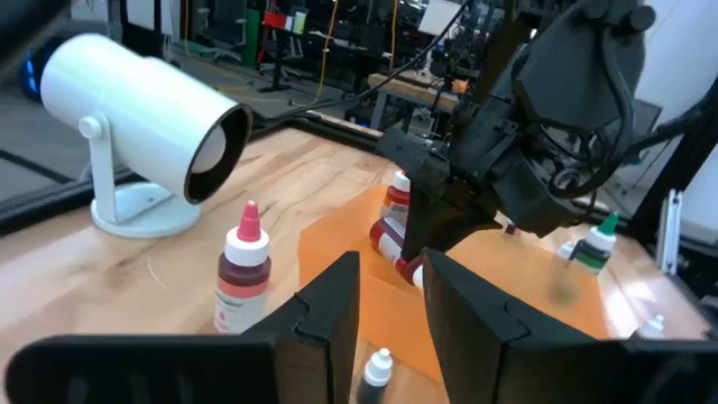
Would the pink-capped bottle near (245, 263) have to shift left in the image to move horizontally toward the white cap near (377, 369)?
=> no
If this image were projected onto a thin screen and watched from in front of the screen, would the pink-capped bottle near (245, 263) appear to the left or right of the white cap near (377, 369)?
=> left
